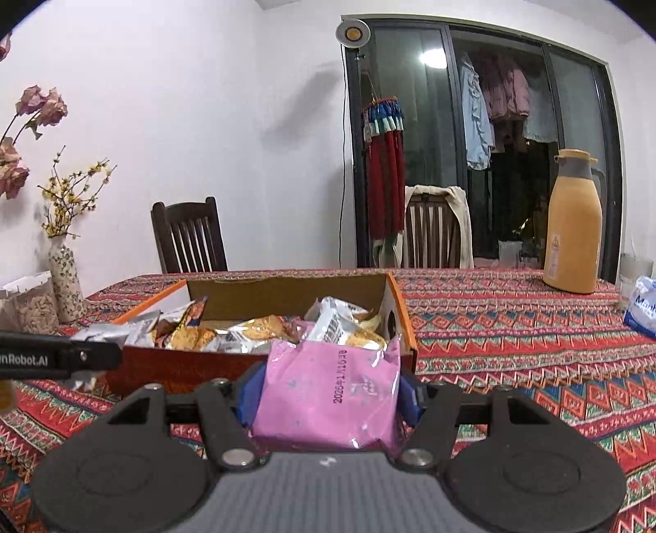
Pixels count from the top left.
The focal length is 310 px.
Point (301, 249) or point (386, 181): which one is nearer the camera?
Answer: Should be point (386, 181).
Out of the pink packet at (328, 394) and the tablecloth at (513, 361), which one is the farther away?
Answer: The tablecloth is more distant.
Quick one: how much further out is point (360, 93) than point (141, 163)?
Answer: Roughly 0.86 metres.
Going by depth from the camera, is point (226, 372) the nearer one relative to point (497, 147)?
Answer: Yes
The pink packet at (328, 394) is how far from point (141, 163)?
Answer: The distance is about 1.07 metres.
Estimate the camera's range to point (521, 140).
Answer: I'd estimate 2.48 metres.
Distance, point (497, 147) to the tablecloth at (513, 361)?
Answer: Approximately 3.30 metres.
